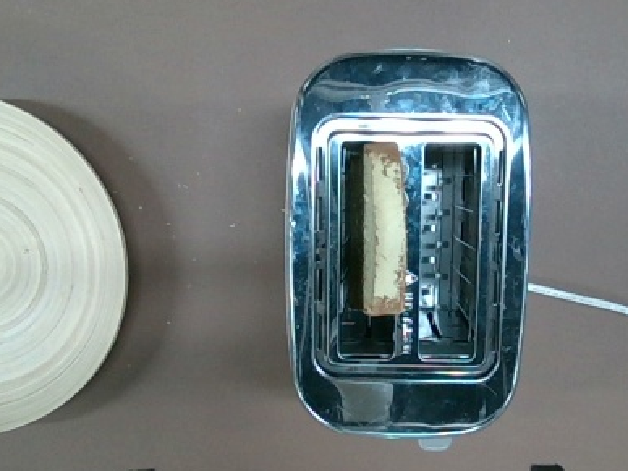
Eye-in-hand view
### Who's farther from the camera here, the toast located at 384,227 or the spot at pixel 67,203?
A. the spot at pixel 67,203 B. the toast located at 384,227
A

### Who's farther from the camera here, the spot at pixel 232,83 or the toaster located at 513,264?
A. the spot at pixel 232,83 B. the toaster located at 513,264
A

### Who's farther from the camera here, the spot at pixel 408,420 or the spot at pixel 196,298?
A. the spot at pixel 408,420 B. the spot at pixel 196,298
B

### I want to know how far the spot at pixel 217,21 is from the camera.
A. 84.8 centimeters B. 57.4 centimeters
B

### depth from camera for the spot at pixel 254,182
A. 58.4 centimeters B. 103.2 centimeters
A

